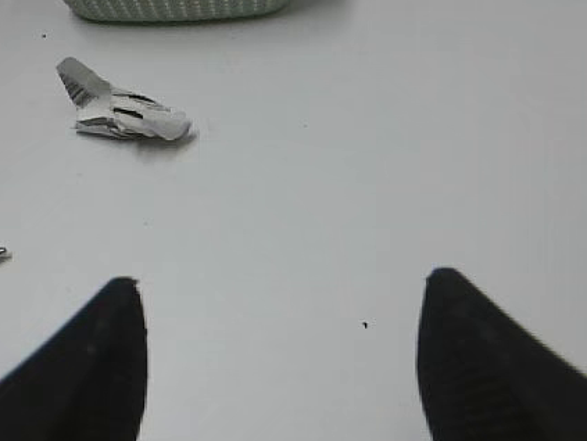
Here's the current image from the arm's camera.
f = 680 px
(1) What's the range from the camera to the surface at (213, 253)? In mm, please.
Solution: The camera is separated from the surface at (213, 253) by 393 mm.
(2) Judging by depth only, is the surface at (360, 436) nearer to the viewer than the surface at (403, 154)?
Solution: Yes
(3) Roughly how far is the surface at (213, 253) from the surface at (360, 436) in the actual scene? In mm, please.
Solution: The distance of the surface at (213, 253) from the surface at (360, 436) is about 129 mm.
(4) Determine the distance from the surface at (471, 380) to the surface at (583, 38). In mm, please.
Solution: The surface at (471, 380) and the surface at (583, 38) are 447 mm apart.
(5) the surface at (77, 68) further than 1000 mm from cam
Solution: No
(6) Can you tell if the surface at (583, 38) is closer to the camera than the surface at (471, 380)?
Solution: No
(7) Quick check: how far is the surface at (93, 329) from the surface at (77, 68)? In mm, please.
Solution: From the surface at (93, 329) to the surface at (77, 68) it is 387 mm.
